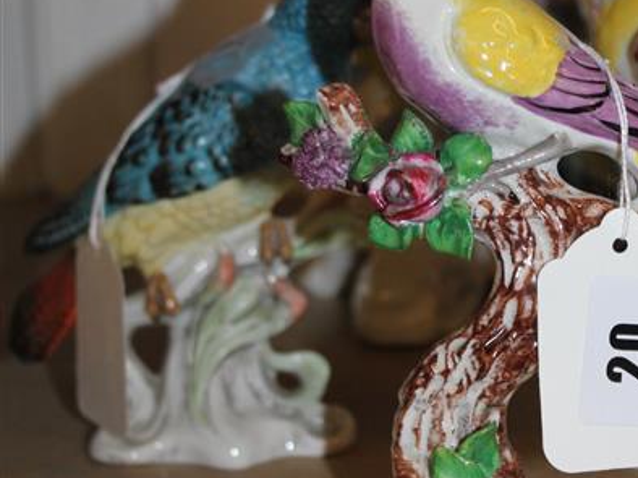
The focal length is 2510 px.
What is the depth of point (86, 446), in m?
0.573
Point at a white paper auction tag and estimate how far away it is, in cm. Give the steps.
Position in the image: (622, 350)
Endpoints: (619, 467), (622, 211)
Size in pixels = sqrt((622 - 619)**2 + (467 - 211)**2) = 256 px
Actual size ~ 4.6 cm
Depth = focal length * actual size / size in pixels = 2510 * 4.6 / 256 = 45.1 cm
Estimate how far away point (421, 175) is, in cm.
44.6
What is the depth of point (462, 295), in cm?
65.9
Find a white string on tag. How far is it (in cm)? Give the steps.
Position in the image: (622, 154)
Endpoints: (604, 59), (627, 247)
Size in pixels = sqrt((627 - 604)**2 + (247 - 59)**2) = 189 px
Actual size ~ 3.4 cm
Depth = focal length * actual size / size in pixels = 2510 * 3.4 / 189 = 45.2 cm
